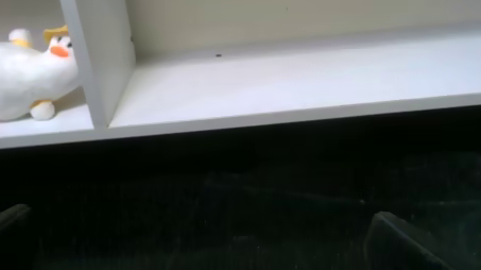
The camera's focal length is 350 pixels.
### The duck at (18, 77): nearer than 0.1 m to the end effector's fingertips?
no

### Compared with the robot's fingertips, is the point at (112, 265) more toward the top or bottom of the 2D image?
bottom

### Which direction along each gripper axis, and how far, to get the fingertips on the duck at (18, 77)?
left: 0.172 m / down: 0.052 m / forward: 0.216 m

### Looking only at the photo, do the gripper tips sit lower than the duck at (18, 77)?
yes

